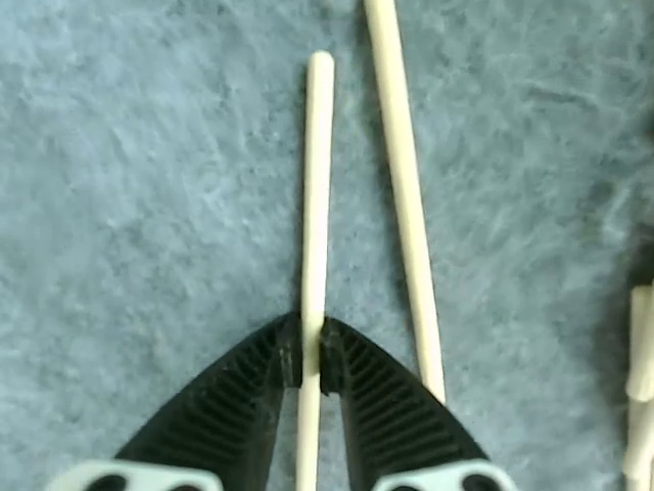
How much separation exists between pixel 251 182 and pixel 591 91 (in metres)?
0.08

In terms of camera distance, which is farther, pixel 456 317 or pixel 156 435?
pixel 456 317

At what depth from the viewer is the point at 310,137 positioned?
100 mm

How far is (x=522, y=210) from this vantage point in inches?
4.16

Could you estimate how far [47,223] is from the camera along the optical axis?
10.7 centimetres

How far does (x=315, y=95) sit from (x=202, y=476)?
73 millimetres

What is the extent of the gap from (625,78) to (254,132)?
3.13 inches

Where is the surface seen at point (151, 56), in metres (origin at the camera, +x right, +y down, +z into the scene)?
(-0.039, -0.039, 0.096)

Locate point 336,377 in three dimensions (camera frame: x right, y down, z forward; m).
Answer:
(-0.001, 0.029, 0.102)

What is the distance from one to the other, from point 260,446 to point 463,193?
68 mm

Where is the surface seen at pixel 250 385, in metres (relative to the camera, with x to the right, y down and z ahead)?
(-0.018, 0.028, 0.095)

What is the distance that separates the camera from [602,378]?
0.391 ft

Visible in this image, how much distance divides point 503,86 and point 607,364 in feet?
0.25

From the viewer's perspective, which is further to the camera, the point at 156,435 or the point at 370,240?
the point at 370,240

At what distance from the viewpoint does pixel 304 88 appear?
0.10 meters

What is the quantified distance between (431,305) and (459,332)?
0.038 feet

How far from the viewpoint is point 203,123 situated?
0.329 ft

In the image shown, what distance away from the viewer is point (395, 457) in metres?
0.08

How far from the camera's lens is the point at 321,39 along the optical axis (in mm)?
95

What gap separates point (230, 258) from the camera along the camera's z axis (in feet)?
0.36
